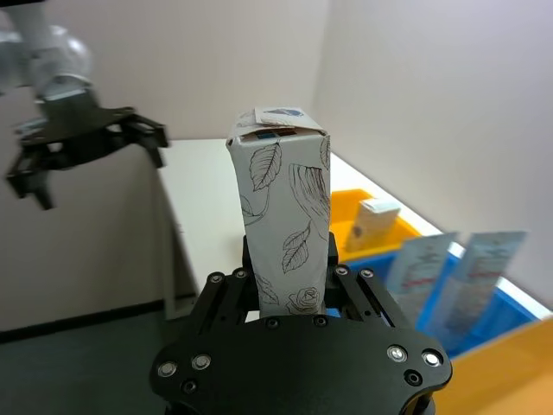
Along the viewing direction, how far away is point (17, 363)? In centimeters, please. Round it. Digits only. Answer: 99
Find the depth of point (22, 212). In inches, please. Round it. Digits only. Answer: 33
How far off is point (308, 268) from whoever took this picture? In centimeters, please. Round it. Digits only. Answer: 13
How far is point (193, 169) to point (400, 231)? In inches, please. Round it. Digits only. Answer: 20
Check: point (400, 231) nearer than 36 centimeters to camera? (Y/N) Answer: N
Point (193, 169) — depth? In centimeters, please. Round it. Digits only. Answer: 83
